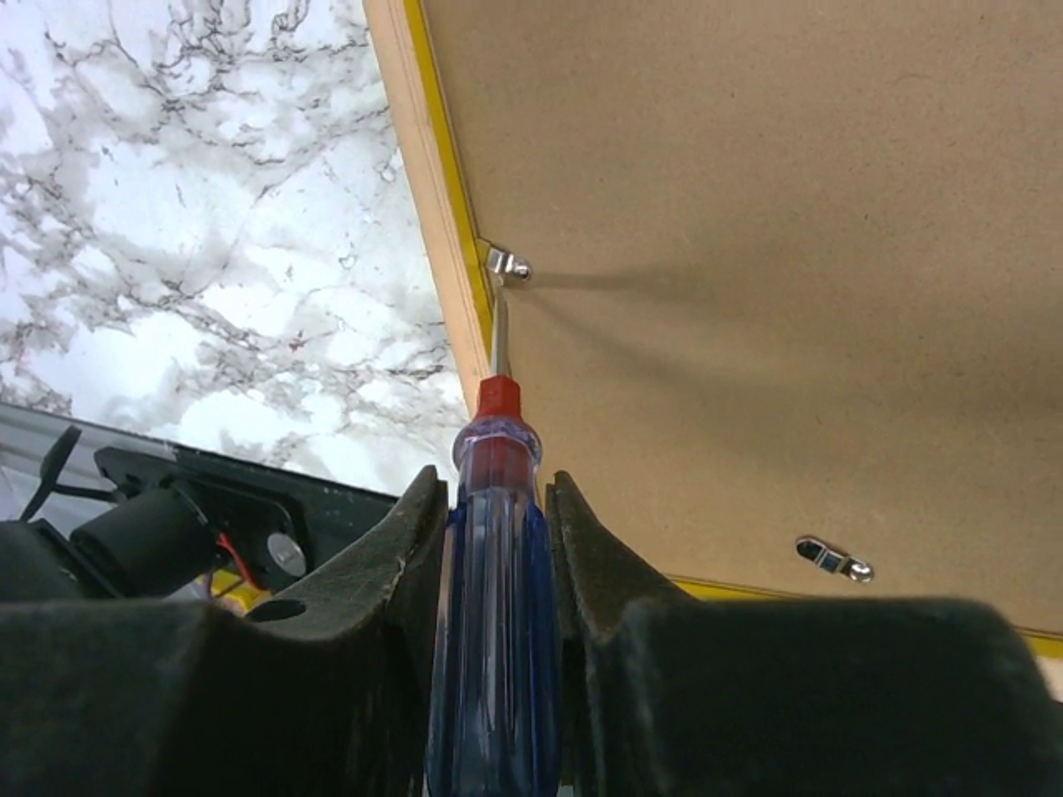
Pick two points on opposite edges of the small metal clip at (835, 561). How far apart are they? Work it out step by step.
Actual size ≈ 2.4 cm
Edge pixels: (796, 542), (870, 578)
Size in pixels = √((870 − 796)² + (578 − 542)²) = 82 px
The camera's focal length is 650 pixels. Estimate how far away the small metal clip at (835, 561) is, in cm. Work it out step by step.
Distance from the camera = focal length × actual size ÷ size in pixels = 650 × 2.4 ÷ 82 = 19.0 cm
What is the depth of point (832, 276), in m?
0.171
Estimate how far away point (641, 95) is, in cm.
17.6
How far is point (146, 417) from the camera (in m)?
0.404
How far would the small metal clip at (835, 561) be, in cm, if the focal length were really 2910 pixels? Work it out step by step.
Distance from the camera = focal length × actual size ÷ size in pixels = 2910 × 2.4 ÷ 82 = 85.2 cm
